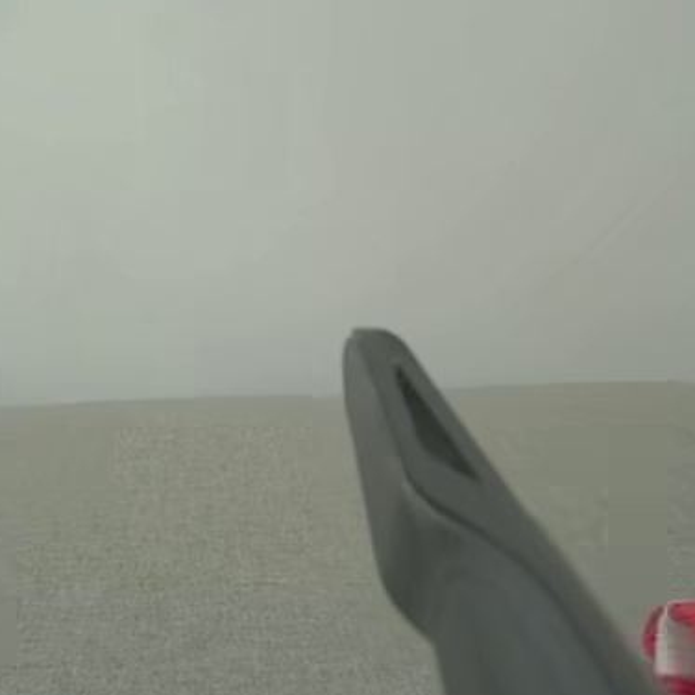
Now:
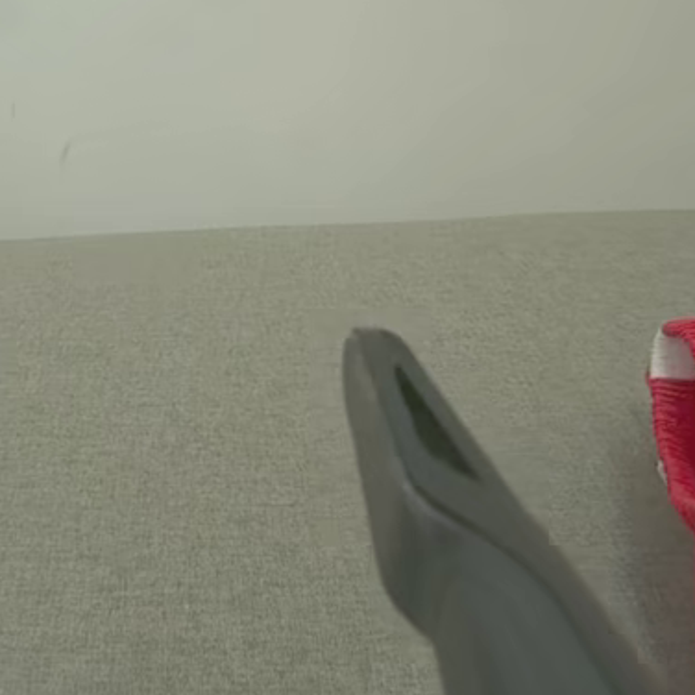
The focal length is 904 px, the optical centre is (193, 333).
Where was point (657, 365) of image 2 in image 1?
[664, 656]
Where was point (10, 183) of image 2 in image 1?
out of view
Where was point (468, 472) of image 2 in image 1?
on the gripper
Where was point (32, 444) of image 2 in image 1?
out of view
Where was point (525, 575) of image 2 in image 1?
on the gripper
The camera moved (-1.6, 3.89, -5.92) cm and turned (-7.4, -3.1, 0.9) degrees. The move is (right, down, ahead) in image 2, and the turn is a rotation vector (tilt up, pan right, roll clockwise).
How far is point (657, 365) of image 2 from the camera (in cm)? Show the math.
Same point in image 1: (664, 656)
Lens distortion: small
Without the rotation = (664, 656) rotated by (7.4, 3.1, -0.9) degrees = (713, 529)
Parallax in y = 529 - 365 = 164 px
Pixels from centre = 529 - 333 = 196 px
Depth = (focal length * move down - pixels from centre * move ahead) / parallax = (904 * 3.89 - 196 * (-5.92)) / 164 = (3516.56 - (-1160.32)) / 164 = 4676.88 / 164 = 28.5 cm
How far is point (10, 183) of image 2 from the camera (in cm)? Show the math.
Same point in image 1: out of view, so can't triangulate
Depth by eye: about 67.6 cm
